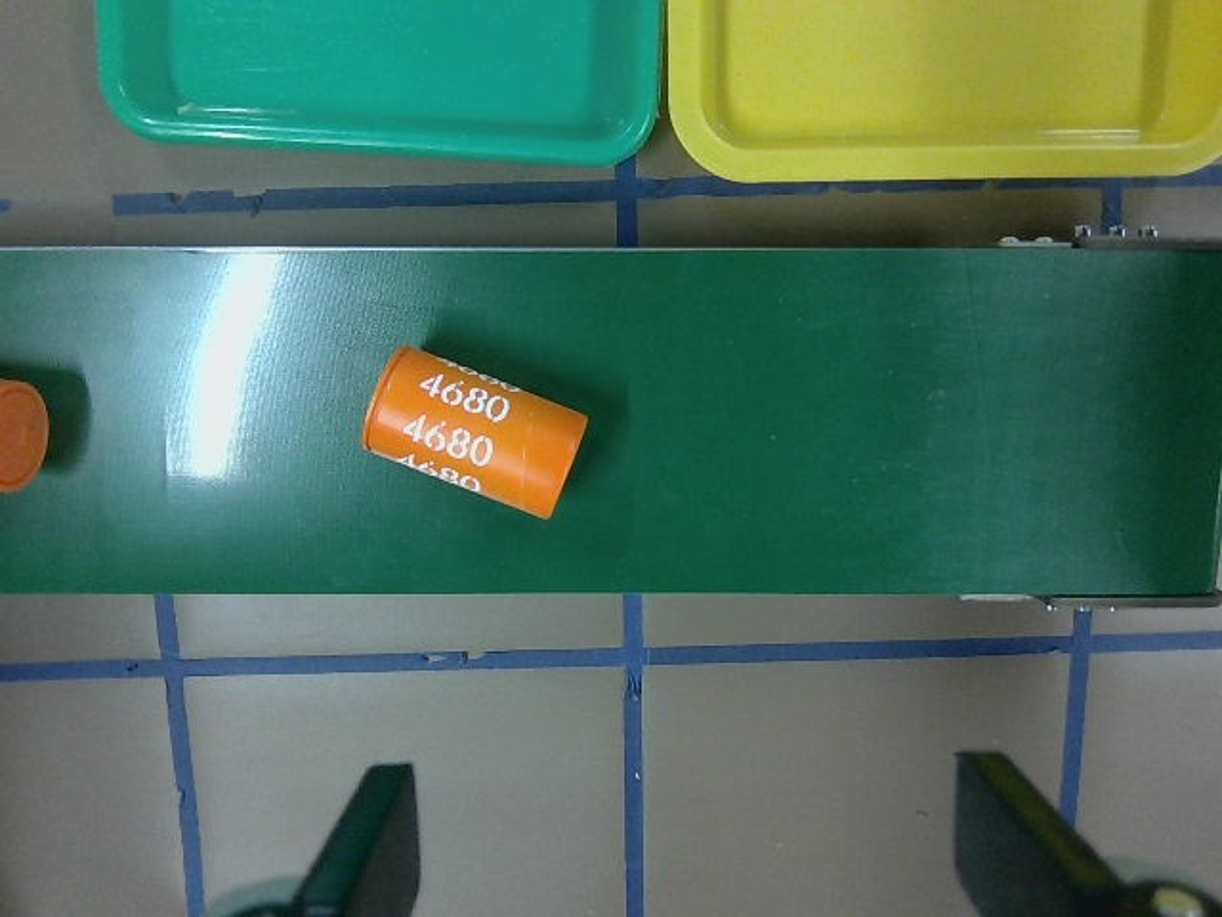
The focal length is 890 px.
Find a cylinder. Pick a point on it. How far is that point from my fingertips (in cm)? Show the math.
Where the fingertips would meet: pixel (680, 778), depth ≈ 16.0 cm
Cylinder: pixel (443, 419), depth ≈ 34.8 cm
Ahead = object depth - fingertip depth = 34.8 - 16.0 = 18.8 cm
Right of the fingertips ≈ -7.9 cm
Down from the fingertips ≈ -7.3 cm
Total distance = √(ahead² + right² + down²) = √(18.8² + (-7.9)² + (-7.3)²) = 21.7 cm
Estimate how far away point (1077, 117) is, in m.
0.420
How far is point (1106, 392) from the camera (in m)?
0.374
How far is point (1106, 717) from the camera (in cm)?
47.7
